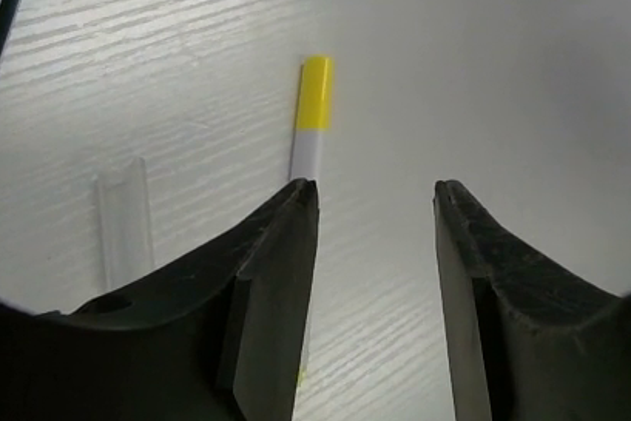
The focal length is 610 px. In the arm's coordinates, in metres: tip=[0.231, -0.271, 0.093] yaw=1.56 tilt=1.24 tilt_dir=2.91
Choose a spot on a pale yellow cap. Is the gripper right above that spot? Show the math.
Pale yellow cap: at (317, 73)
Spot straight below the gripper: (257, 225)
Offset right in the picture ≈ 0.017 m
Offset up in the picture ≈ 0.060 m
Picture right, in the arm's axes = (cos(yaw), sin(yaw)) = (cos(1.56), sin(1.56)) = (0.011, 1.000)
Picture up, in the arm's axes = (-sin(yaw), cos(yaw)) = (-1.000, 0.011)
Move = offset right · picture right + offset up · picture up = 0.017 · (0.011, 1.000) + 0.060 · (-1.000, 0.011) = (-0.060, 0.018) m
Goal = tip + move = (0.231, -0.271) + (-0.060, 0.018) = (0.171, -0.253) m
Length of the move = √((-0.060)² + 0.018²) = 0.063 m
Lined up (within 0.02 m)? 0.063 ≥ 0.02, so no
